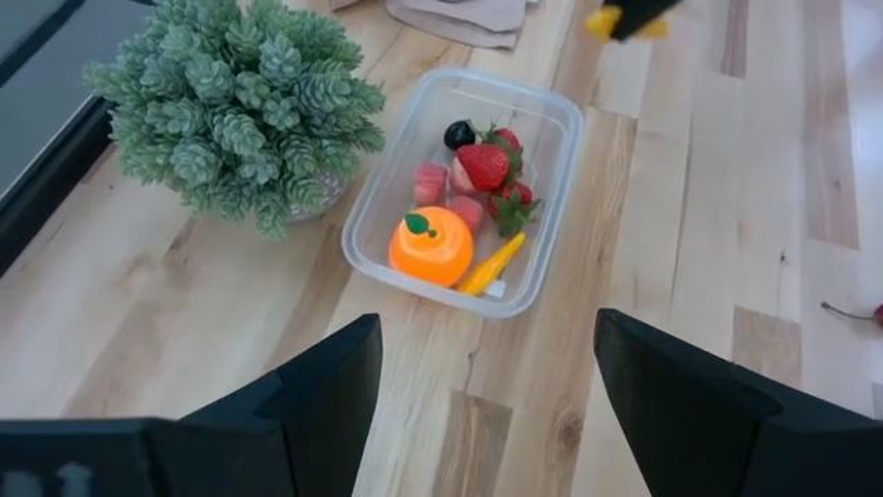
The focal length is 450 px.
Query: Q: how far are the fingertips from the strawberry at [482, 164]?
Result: 0.208 meters.
